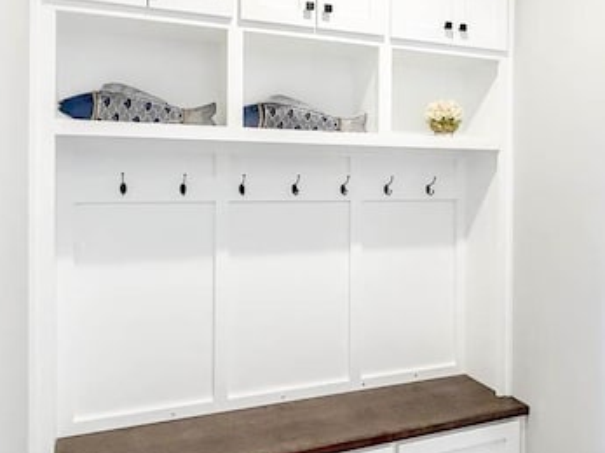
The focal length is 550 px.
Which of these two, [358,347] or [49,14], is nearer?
[49,14]

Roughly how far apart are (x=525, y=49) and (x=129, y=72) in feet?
5.52

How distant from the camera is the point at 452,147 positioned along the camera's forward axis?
2.34 metres

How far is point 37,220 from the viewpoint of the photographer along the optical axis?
192 cm

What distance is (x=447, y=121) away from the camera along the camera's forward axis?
2.36 metres

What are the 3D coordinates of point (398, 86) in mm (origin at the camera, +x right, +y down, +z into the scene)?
(482, -694, 2632)

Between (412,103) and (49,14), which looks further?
(412,103)

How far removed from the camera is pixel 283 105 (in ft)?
7.41

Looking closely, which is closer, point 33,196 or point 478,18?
point 33,196

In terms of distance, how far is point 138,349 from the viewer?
234cm

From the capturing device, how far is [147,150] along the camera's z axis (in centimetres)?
231

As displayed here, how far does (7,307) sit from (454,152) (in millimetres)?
1972

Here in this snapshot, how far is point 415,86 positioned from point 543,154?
74 cm

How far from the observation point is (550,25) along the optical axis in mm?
2158

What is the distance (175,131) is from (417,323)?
4.81 feet

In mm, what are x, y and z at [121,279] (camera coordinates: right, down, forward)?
(-704, 208, 2314)

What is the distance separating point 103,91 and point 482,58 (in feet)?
5.19

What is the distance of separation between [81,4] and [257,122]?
0.72 metres

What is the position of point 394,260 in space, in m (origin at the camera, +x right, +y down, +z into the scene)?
(0.46, 0.16, 2.65)

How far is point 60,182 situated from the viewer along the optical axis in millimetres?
2226

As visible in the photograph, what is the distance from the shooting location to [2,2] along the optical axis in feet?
4.74
